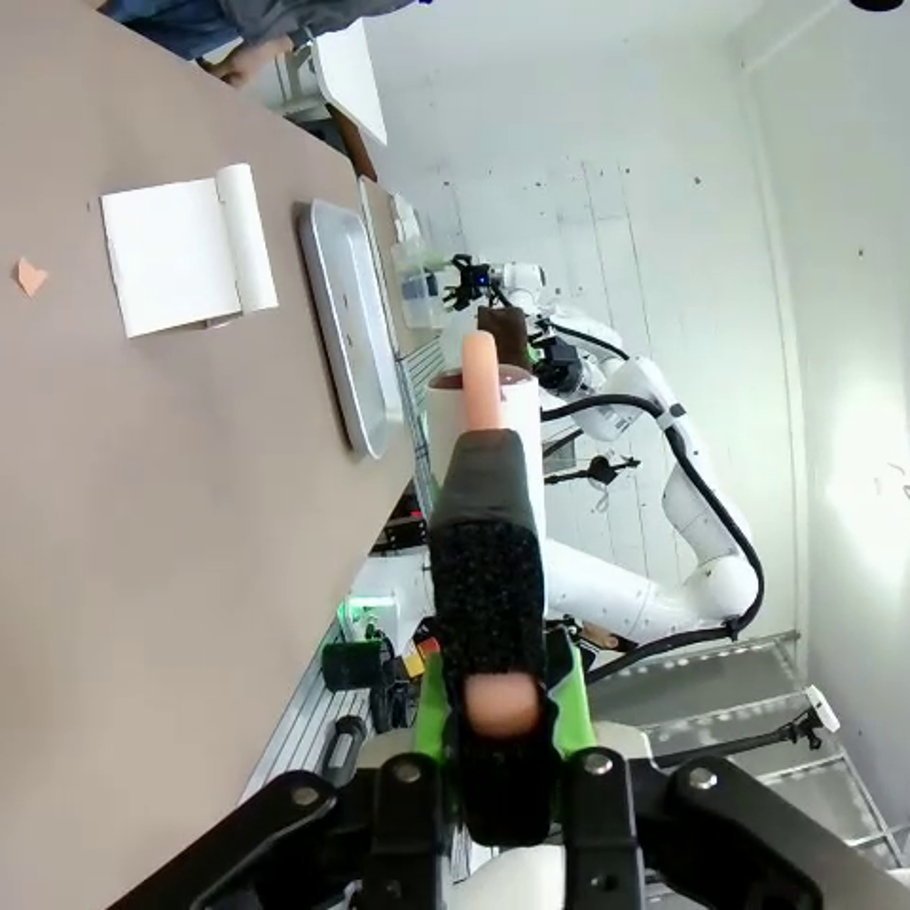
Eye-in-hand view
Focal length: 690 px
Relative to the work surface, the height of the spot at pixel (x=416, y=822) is 23.3 centimeters.
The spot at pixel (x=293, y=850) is 21.3 centimeters above the work surface.
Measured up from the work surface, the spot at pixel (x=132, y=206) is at 1.8 centimeters.
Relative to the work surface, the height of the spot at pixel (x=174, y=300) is 3.1 centimeters.
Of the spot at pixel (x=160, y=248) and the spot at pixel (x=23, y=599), the spot at pixel (x=160, y=248) is higher.
